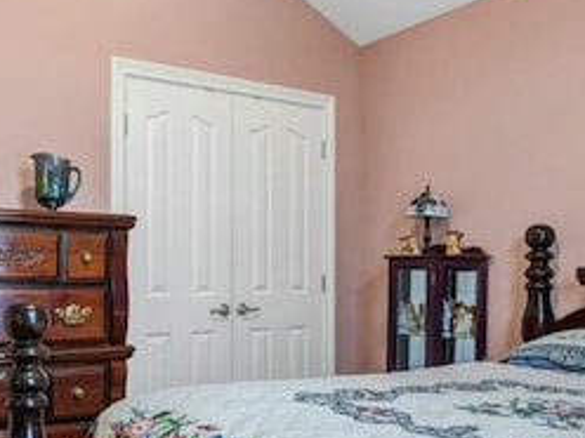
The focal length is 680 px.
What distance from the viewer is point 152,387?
3.13 meters

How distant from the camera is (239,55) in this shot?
3591 mm

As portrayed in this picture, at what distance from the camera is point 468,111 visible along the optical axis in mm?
3535

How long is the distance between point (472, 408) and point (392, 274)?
189cm

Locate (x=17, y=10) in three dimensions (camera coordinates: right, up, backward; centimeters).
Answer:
(-118, 89, -285)

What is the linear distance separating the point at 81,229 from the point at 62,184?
27 centimetres

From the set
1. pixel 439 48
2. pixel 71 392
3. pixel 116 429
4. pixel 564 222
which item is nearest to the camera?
pixel 116 429

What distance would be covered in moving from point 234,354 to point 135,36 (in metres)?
1.63

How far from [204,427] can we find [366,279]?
2.70 metres

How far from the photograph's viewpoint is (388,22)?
3855 mm

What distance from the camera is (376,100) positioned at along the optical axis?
4.01m

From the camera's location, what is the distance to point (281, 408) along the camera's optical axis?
4.61 feet

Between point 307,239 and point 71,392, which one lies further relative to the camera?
point 307,239

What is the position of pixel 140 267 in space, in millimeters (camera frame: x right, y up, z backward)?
(-727, -232, -3134)

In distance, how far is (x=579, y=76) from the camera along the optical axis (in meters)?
3.12

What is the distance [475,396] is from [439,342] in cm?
158

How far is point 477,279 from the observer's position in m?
3.36

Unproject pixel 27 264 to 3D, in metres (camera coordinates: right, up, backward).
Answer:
(-0.96, -0.17, -2.33)

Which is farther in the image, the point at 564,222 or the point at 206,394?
the point at 564,222

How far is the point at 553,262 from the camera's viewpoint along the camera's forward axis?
3.12 m

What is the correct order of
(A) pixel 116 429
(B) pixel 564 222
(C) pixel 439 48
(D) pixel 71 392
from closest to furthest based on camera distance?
1. (A) pixel 116 429
2. (D) pixel 71 392
3. (B) pixel 564 222
4. (C) pixel 439 48

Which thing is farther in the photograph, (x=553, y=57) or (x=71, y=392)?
(x=553, y=57)

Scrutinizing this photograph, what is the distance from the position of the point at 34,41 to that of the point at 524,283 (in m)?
2.42
